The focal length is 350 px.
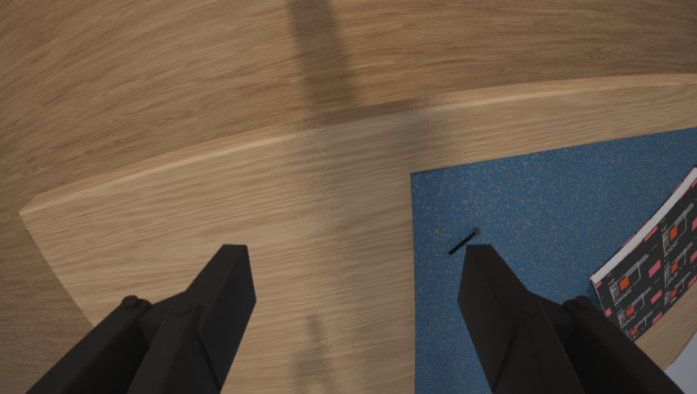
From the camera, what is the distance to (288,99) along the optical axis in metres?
1.000

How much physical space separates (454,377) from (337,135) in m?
0.276

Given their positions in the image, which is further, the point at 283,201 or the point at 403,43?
the point at 403,43

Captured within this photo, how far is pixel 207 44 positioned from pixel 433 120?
3.044ft

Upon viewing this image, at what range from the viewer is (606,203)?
8.84 inches

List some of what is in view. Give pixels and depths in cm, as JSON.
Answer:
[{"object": "bolt", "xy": [464, 240], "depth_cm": 21.5}, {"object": "book", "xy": [652, 264], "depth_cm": 26.2}]

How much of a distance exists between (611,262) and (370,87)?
869 millimetres

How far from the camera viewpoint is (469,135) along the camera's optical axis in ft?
0.609

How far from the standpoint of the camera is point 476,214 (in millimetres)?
210

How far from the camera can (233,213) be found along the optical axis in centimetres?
19.1

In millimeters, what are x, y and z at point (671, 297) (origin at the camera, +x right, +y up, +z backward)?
(442, -138, -317)

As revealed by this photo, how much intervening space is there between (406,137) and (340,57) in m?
0.863

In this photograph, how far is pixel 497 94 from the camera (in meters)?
0.183

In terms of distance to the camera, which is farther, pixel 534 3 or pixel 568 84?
pixel 534 3

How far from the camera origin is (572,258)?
0.247 meters

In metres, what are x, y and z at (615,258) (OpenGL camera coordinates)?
(0.248, -0.057, -0.255)

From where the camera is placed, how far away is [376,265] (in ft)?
0.729

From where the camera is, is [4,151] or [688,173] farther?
[4,151]
